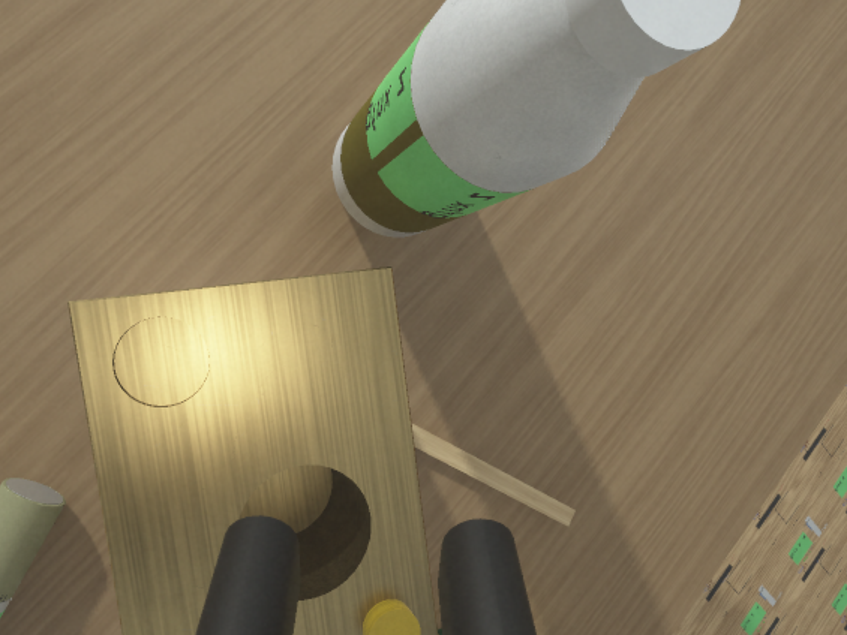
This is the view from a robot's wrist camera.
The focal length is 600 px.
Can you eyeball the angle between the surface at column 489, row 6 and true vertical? 24°
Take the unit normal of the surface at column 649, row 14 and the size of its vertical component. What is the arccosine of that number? 0°
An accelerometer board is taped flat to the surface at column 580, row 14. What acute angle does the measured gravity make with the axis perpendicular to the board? 90°
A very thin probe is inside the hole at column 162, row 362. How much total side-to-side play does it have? 0.025 m
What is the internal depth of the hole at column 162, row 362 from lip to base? 0.004 m
